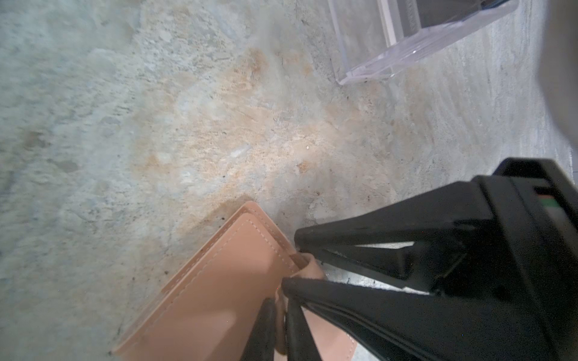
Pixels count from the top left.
The gap between the jaw tips and the tan card holder seen at (219, 297) is about 30mm.
